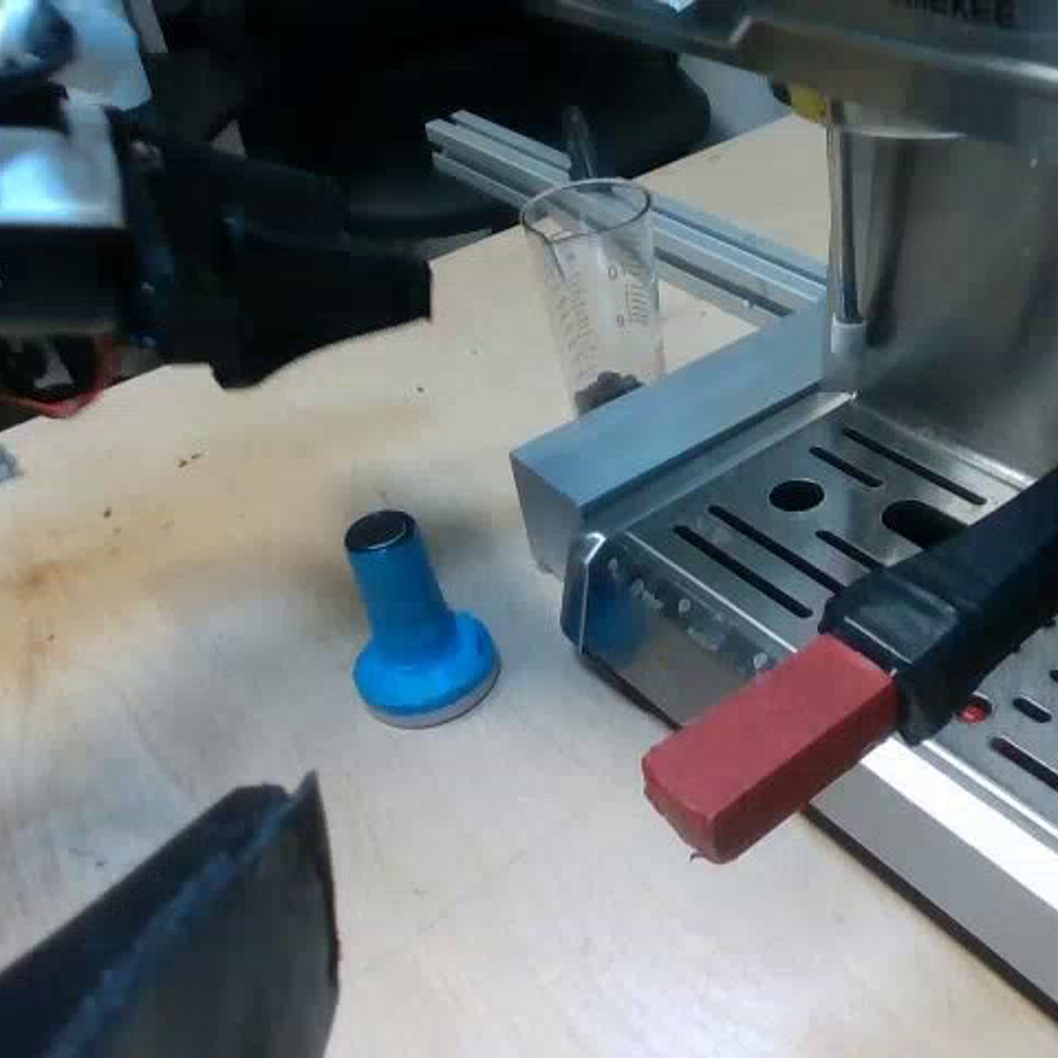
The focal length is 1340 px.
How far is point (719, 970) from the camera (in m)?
0.382
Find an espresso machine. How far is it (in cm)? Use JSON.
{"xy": [1003, 468], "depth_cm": 45.8}
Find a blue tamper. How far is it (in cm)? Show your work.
Pixel: (430, 662)
Edge pixels: (347, 546), (458, 715)
Size in the image = sqrt((458 - 347)^2 + (715 - 546)^2) = 202 px
Real size: about 7.3 cm
Depth = focal length * real size / size in the image = 1340 * 7.3 / 202 = 48.4 cm
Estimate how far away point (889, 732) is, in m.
0.253
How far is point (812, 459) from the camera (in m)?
0.476
